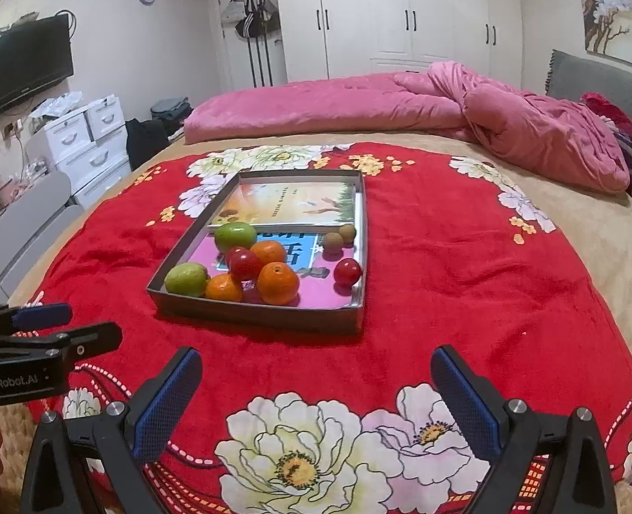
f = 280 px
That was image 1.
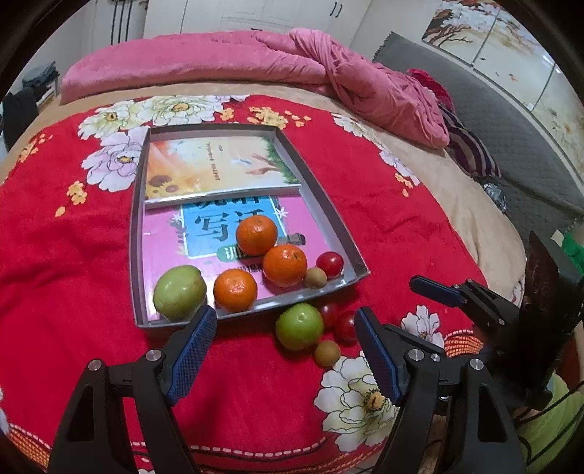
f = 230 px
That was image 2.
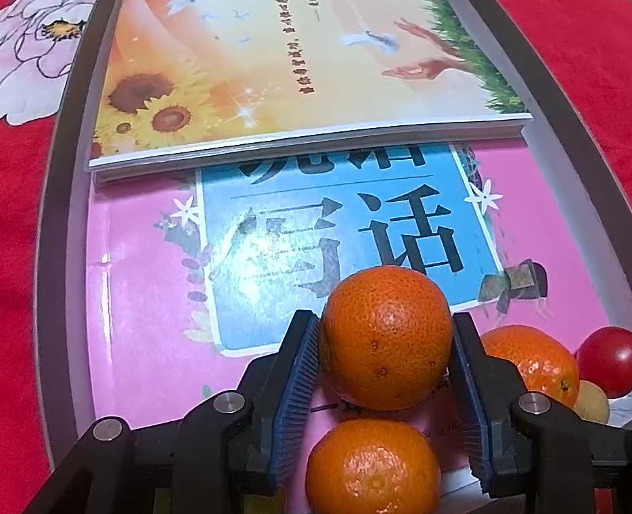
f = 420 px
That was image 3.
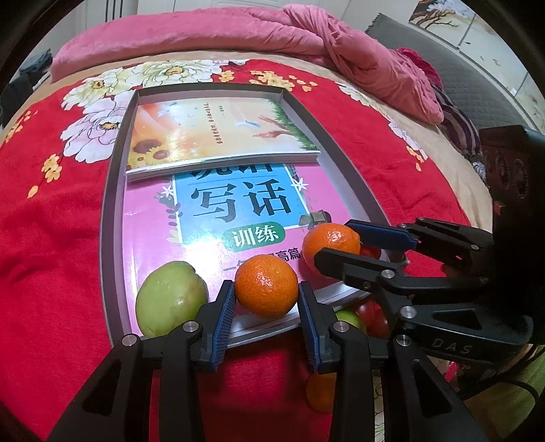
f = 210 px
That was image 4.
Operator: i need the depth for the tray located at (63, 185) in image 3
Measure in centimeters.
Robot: about 13.3 cm
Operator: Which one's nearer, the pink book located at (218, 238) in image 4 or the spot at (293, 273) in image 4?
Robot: the spot at (293, 273) in image 4
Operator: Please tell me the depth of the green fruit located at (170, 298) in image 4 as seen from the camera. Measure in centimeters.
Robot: about 9.3 cm
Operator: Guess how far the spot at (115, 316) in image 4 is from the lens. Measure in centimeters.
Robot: about 9.1 cm
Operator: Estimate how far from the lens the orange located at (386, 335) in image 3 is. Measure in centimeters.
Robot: about 9.9 cm
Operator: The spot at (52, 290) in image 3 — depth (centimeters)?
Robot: about 11.5 cm
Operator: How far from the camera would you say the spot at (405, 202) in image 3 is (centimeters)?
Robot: about 16.8 cm
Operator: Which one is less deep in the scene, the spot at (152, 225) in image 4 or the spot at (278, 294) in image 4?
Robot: the spot at (278, 294) in image 4
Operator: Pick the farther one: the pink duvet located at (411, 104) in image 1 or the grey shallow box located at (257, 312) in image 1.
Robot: the pink duvet
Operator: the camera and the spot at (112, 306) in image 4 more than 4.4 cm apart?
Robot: yes
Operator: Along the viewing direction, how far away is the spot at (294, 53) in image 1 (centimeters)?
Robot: about 215.5 cm
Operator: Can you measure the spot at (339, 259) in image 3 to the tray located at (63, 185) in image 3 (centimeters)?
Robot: about 10.8 cm
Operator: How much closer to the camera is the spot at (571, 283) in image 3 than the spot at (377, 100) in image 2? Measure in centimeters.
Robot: 37.9 cm
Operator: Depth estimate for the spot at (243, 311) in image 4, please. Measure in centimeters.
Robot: about 13.2 cm
